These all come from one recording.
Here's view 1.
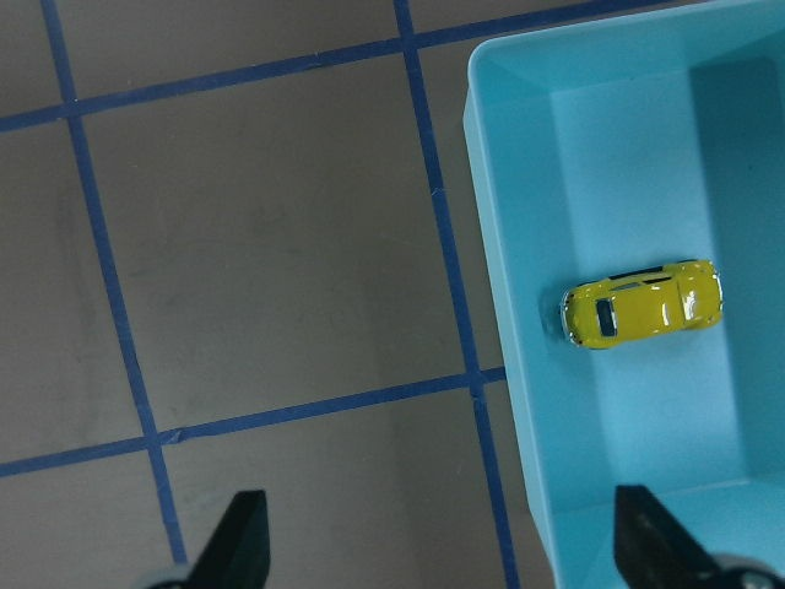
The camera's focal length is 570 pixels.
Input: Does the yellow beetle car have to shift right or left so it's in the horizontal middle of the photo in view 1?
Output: left
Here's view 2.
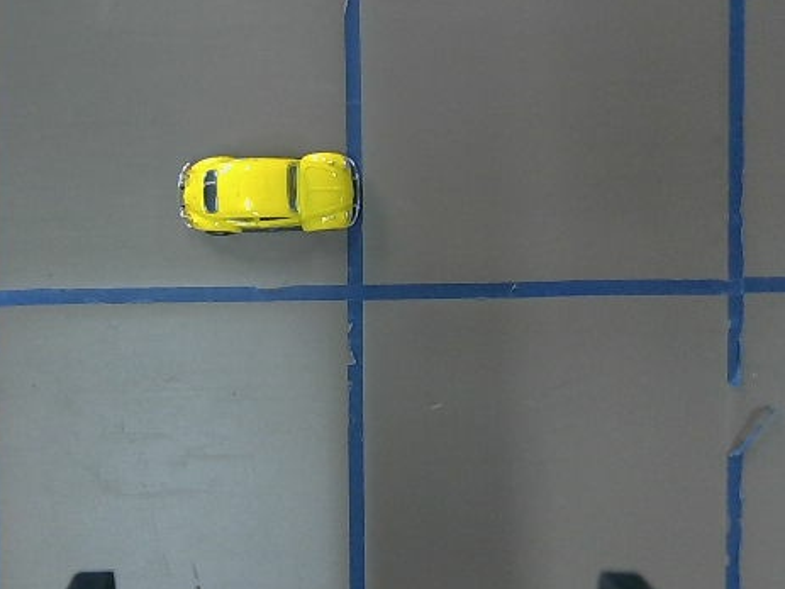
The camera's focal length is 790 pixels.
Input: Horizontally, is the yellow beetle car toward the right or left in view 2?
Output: left
